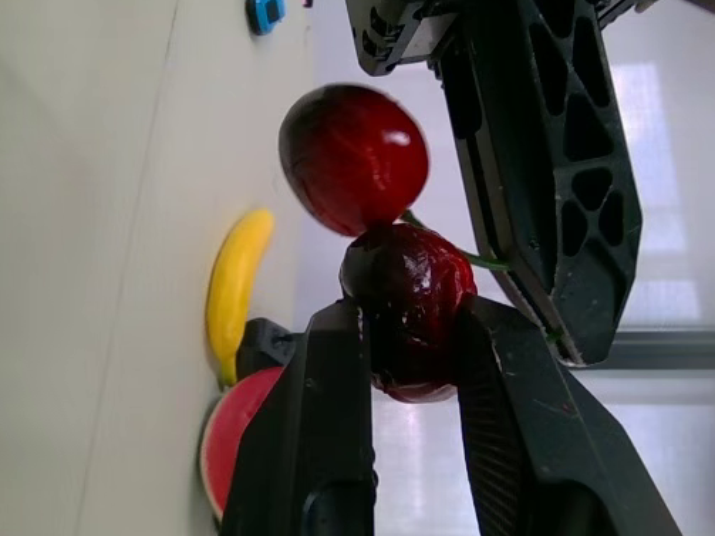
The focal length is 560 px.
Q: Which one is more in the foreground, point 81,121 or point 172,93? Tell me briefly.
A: point 81,121
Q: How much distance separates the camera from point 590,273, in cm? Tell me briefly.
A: Roughly 10 cm.
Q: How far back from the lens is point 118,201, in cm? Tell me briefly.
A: Roughly 33 cm from the viewpoint.
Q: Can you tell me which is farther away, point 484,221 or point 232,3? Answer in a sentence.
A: My answer is point 232,3.
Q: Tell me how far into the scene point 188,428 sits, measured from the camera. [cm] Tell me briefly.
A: About 42 cm from the camera.
